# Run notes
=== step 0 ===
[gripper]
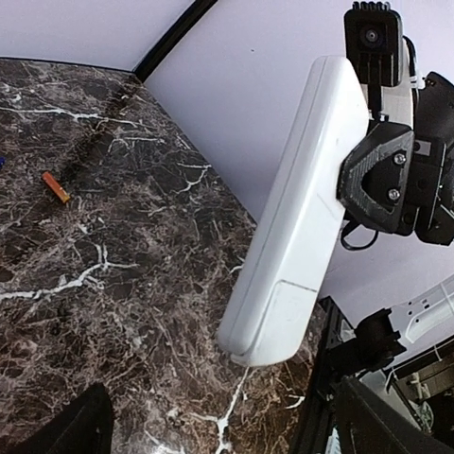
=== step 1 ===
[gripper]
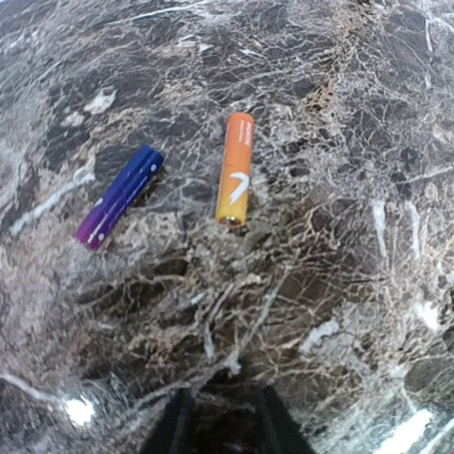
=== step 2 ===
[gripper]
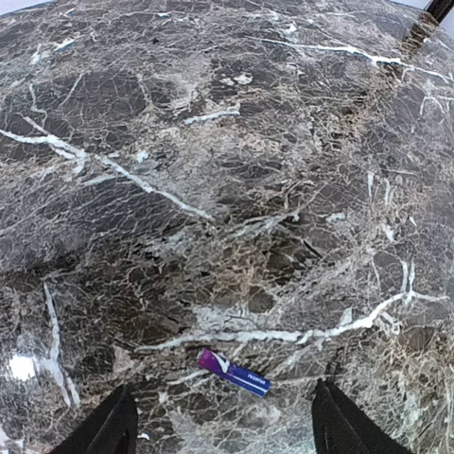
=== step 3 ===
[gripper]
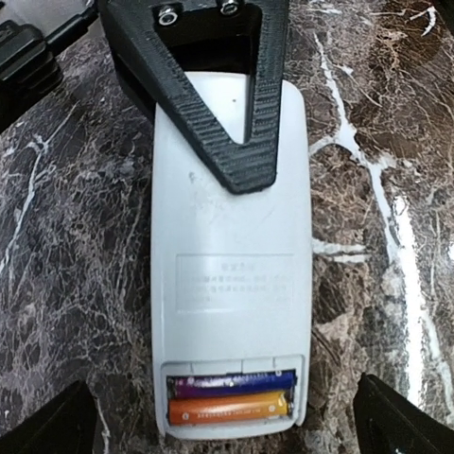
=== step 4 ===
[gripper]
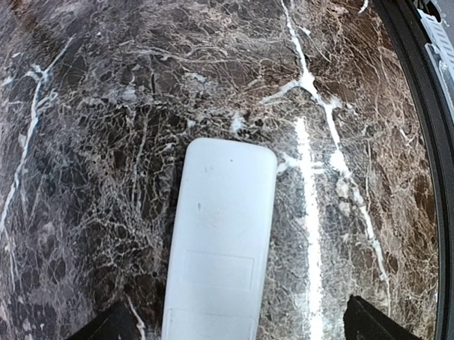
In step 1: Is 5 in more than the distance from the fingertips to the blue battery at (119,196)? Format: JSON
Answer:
{"answer": true}
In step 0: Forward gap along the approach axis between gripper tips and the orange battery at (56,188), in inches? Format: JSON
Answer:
{"answer_in": 10.2}
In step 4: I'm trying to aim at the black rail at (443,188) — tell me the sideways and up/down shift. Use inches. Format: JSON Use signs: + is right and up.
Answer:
{"right_in": 7.4, "up_in": 0.3}
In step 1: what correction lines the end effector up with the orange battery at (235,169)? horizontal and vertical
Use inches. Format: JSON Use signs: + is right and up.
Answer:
{"right_in": 0.1, "up_in": 2.4}
